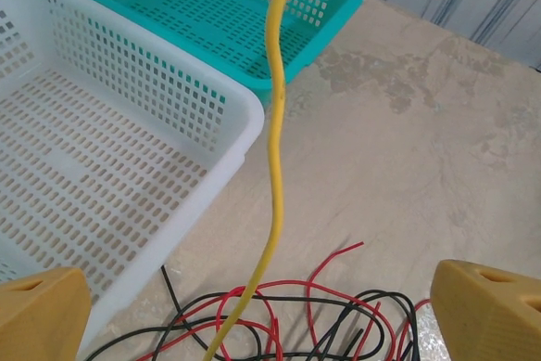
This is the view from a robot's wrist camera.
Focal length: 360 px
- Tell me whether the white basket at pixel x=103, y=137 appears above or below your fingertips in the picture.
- above
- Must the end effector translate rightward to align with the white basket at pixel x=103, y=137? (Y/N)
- N
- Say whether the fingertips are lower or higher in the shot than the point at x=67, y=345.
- higher
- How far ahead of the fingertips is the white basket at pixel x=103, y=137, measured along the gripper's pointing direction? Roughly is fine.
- 30 centimetres
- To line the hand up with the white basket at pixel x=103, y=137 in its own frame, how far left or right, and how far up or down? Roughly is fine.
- left: 17 centimetres; down: 10 centimetres
